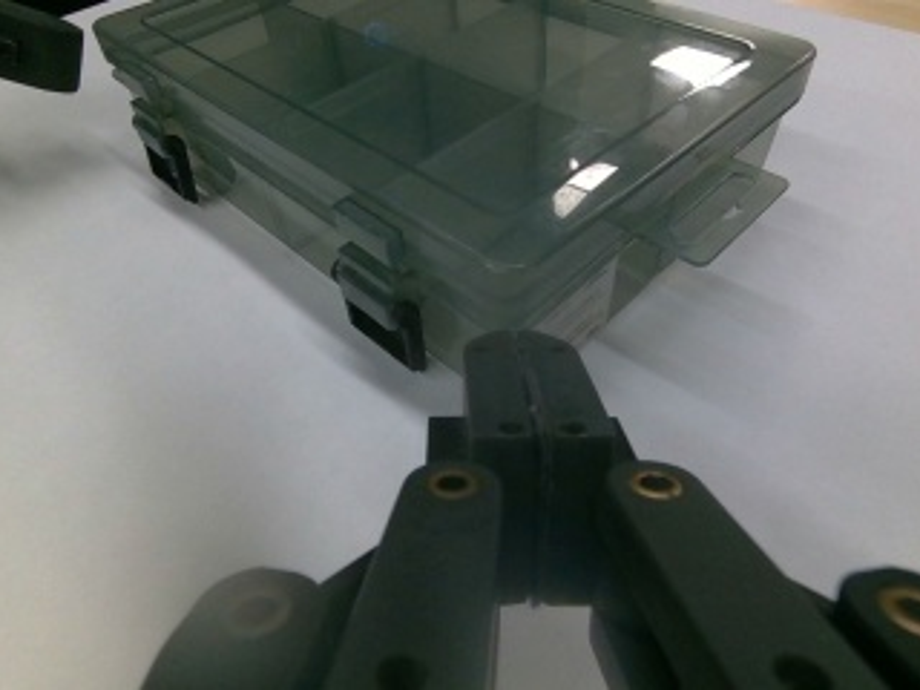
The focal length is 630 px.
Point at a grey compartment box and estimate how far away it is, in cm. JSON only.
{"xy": [493, 150], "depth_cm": 15.6}
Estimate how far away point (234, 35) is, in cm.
22.2
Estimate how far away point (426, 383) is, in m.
0.164
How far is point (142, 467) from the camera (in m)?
0.154
